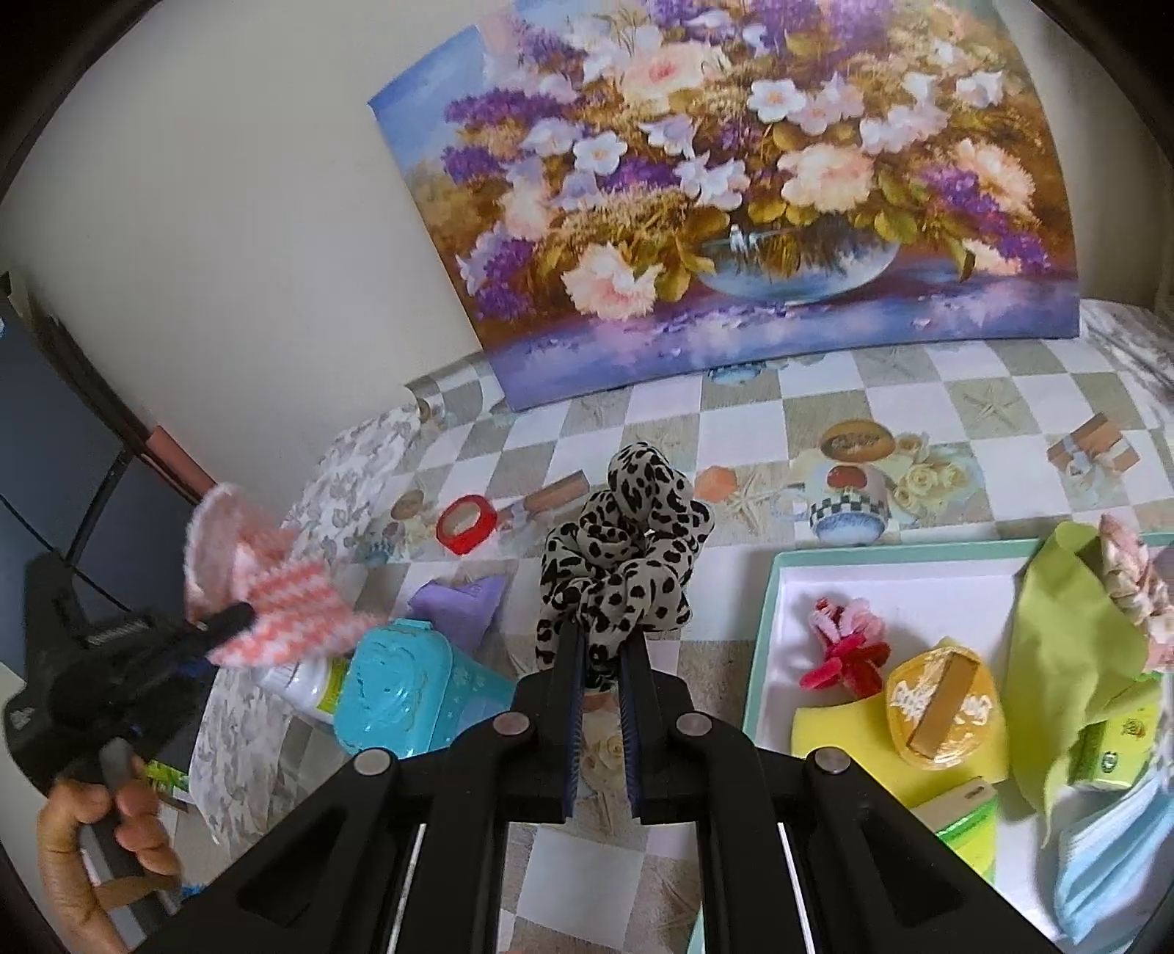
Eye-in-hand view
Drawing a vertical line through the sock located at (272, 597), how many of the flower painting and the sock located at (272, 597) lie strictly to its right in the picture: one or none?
One.
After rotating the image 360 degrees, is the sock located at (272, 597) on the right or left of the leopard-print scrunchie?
Left.
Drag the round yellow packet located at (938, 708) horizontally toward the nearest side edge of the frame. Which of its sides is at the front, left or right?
Right.
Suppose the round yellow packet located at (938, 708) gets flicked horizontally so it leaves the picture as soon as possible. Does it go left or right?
Right.
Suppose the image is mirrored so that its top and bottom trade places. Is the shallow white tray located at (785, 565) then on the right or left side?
Right.
